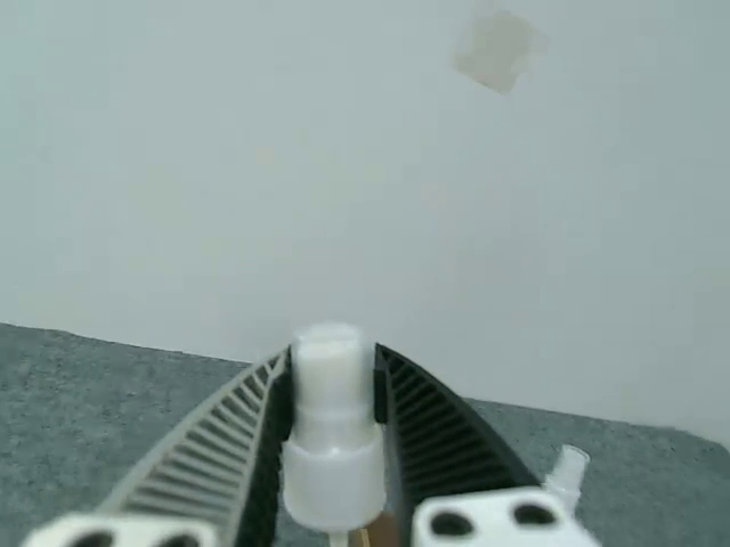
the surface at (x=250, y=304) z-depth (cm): 50.2
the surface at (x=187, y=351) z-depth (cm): 50.5
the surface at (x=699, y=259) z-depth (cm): 52.4
